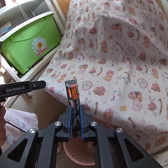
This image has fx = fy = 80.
Can you estimate how far pixel (104, 40) is from the bear-print cloth at pixel (123, 61), in metres? Round it. Answer in JSON.

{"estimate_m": 0.10}

Could you estimate how much farther the basket at pixel (79, 156) is from the camera than the bear-print cloth at pixel (123, 61), in metres? Round it. Answer in JSON.

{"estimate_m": 0.05}

When you look at this picture and think about how far things are from the camera, which would you say is nearer, pixel (53, 43) or pixel (87, 18)? Answer in JSON.

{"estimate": "pixel (87, 18)"}

